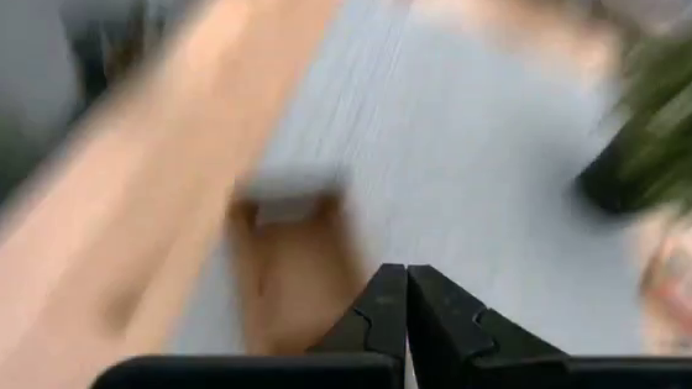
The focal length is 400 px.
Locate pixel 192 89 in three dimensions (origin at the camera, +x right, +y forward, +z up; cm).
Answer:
(-12.4, 33.1, 8.5)

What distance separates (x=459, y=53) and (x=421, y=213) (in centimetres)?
22.7

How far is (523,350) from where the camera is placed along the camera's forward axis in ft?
0.19

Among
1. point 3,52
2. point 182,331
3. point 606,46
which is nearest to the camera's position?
point 182,331

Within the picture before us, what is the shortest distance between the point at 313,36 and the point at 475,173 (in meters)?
0.21

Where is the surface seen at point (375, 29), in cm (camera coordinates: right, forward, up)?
(3.2, 43.6, 17.9)

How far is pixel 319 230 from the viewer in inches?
11.44

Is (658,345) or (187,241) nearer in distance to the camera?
(187,241)

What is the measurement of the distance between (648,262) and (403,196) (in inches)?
10.43

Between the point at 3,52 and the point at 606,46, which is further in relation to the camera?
the point at 606,46

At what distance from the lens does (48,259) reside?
242mm

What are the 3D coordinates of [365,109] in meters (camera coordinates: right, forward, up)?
(0.018, 0.374, 0.079)

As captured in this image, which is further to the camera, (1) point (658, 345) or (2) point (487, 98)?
(2) point (487, 98)

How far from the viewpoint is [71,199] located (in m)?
0.26

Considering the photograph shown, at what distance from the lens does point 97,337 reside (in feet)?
0.75

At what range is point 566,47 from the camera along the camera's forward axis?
21.02 inches

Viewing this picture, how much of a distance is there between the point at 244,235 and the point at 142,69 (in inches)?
6.46

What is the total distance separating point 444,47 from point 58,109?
1.219ft

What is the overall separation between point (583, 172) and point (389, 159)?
19.8cm

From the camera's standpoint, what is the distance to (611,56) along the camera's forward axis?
1.826ft

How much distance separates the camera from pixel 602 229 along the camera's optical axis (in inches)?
15.13

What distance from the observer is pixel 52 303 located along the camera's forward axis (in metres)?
0.23

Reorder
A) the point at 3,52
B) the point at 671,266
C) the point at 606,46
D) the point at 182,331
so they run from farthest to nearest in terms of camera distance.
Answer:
the point at 606,46 > the point at 671,266 > the point at 3,52 > the point at 182,331
